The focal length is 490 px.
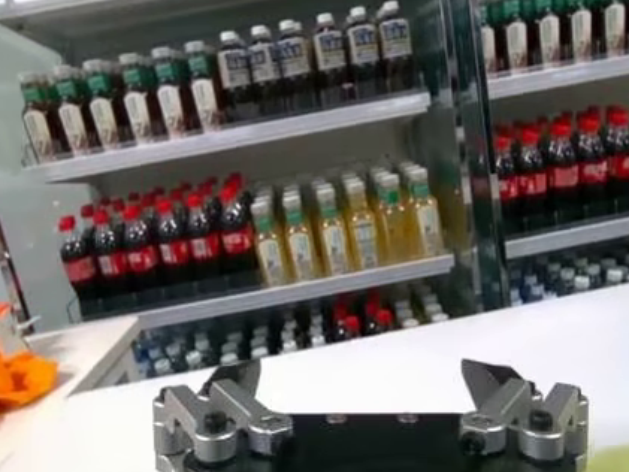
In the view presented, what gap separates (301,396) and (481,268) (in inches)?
24.88

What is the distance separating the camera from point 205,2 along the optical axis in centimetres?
119.4

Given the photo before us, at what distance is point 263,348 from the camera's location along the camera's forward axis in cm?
115.2

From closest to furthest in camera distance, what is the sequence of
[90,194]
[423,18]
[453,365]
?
[453,365] < [423,18] < [90,194]

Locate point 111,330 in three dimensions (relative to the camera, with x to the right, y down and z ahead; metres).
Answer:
(-0.337, 0.158, 0.824)

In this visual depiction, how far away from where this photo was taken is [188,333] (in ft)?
4.168

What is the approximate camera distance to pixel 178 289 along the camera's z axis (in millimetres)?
1108

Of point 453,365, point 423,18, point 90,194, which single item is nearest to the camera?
point 453,365

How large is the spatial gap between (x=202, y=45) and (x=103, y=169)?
1.116 feet

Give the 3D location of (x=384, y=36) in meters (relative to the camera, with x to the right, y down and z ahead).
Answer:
(0.150, -0.423, 1.051)

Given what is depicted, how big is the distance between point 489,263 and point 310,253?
382mm

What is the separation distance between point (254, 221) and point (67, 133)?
1.452 ft

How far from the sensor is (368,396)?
18.54 inches

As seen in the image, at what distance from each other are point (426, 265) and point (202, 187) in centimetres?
55.4

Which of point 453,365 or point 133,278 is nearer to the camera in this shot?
point 453,365

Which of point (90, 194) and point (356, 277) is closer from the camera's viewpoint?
point (356, 277)

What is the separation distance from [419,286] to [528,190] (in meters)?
0.364

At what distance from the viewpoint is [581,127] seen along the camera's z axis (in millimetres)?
1091

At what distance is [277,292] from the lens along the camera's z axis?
108.1 centimetres

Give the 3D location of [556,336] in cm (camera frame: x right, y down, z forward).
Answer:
(25.7, 10.7, 50.8)

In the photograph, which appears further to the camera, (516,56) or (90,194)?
(90,194)

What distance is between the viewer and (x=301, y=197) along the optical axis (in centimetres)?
113.3

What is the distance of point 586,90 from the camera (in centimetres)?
133.9
